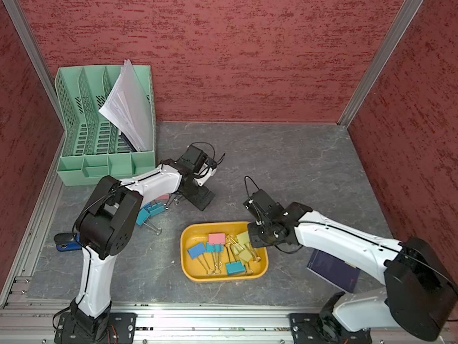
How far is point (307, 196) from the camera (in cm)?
101.5
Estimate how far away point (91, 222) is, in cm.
54.3
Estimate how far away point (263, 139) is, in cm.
118.5
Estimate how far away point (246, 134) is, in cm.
120.2
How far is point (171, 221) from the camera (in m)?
0.951
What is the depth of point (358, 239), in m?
0.506
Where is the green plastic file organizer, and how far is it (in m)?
(93, 144), 1.134 m
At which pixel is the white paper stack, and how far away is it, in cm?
(128, 105), 95.7 cm
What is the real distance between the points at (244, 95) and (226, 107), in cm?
9.5
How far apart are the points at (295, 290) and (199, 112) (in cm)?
74.0
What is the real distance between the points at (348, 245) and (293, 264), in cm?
40.2
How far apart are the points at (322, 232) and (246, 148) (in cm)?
61.9
